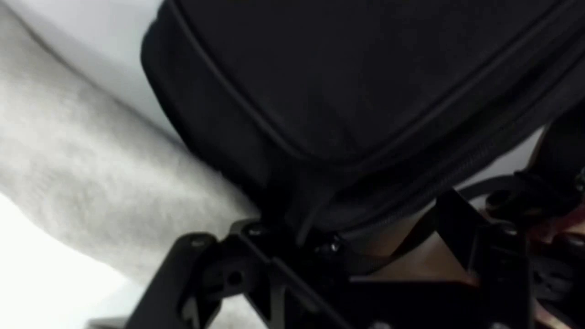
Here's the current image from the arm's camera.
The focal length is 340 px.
Depth to the spot at 101,54, please.
A. 5.3 in B. 10.8 in
Answer: A
Depth to the spot at 92,73, please.
A. 10.4 in B. 38.0 in C. 19.8 in D. 5.4 in
Answer: D
Depth to the spot at 53,262, please.
A. 7.2 in B. 3.6 in
Answer: A
Depth to the spot at 74,150, please.
A. 5.2 in B. 15.5 in C. 26.6 in D. 9.0 in
Answer: A
Depth to the spot at 281,286, please.
A. 7.6 in B. 3.7 in
Answer: B
